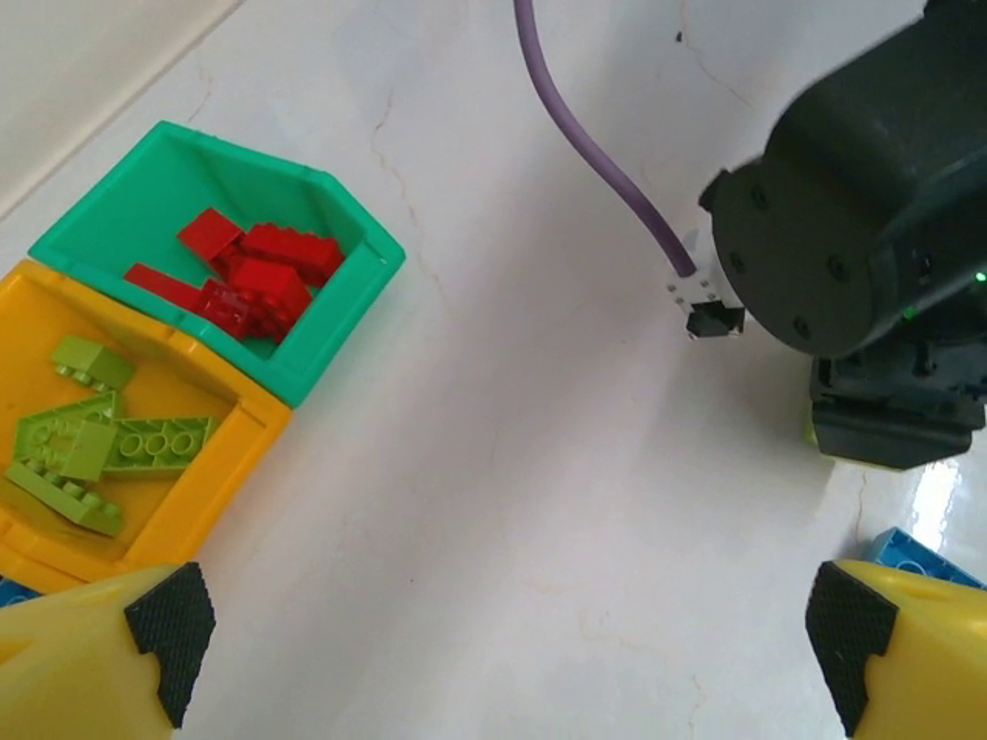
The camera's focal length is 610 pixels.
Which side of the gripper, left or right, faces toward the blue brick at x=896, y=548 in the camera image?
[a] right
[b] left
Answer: [a] right
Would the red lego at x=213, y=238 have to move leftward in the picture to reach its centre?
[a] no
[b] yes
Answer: [a] no
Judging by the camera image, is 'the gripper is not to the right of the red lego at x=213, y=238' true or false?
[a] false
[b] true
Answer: [a] false
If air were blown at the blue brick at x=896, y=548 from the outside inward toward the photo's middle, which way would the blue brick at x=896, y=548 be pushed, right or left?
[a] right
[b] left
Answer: [b] left
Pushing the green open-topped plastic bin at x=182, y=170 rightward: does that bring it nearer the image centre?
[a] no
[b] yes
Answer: [b] yes
